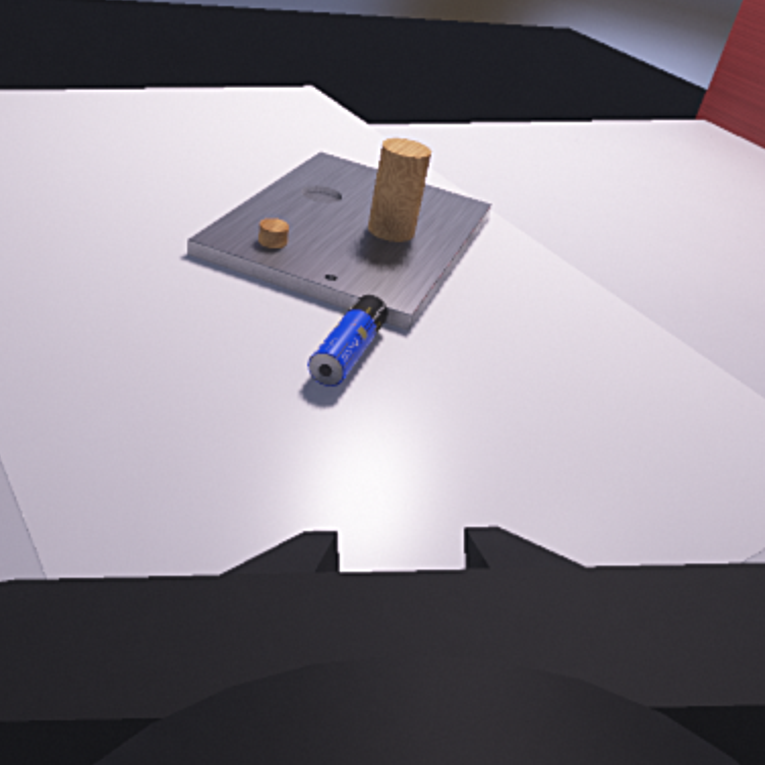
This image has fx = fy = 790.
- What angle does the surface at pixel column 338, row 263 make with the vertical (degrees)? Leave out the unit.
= 90
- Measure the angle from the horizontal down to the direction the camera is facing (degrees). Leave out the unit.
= 36
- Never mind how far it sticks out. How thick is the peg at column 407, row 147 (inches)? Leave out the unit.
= 1.3
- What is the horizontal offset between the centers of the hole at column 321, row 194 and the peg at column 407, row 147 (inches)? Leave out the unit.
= 2.7
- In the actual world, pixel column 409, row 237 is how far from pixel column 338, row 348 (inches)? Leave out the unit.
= 6.6
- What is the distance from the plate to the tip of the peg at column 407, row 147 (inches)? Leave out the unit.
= 2.4
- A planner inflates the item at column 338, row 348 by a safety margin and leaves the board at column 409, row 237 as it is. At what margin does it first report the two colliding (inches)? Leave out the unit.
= 0.3
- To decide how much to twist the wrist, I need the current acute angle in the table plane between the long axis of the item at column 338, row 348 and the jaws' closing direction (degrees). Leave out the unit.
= 71
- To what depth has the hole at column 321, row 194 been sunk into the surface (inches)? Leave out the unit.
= 0.2
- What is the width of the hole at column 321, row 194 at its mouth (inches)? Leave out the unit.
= 1.2
